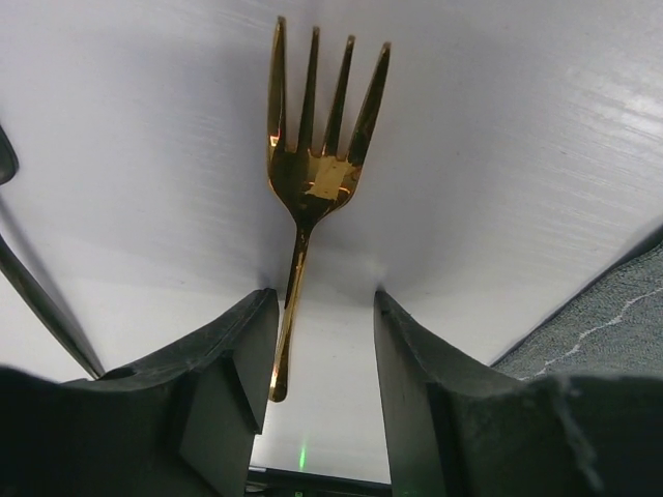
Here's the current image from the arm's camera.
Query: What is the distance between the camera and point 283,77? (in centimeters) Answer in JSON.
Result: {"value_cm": 8.5}
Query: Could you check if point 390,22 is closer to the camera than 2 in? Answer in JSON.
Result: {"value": false}
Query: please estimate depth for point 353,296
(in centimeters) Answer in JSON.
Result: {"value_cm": 14.9}
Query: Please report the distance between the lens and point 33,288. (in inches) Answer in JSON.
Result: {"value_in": 5.7}
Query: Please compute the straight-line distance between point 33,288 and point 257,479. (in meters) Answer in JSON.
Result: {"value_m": 0.107}
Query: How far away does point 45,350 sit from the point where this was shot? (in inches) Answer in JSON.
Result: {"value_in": 8.1}
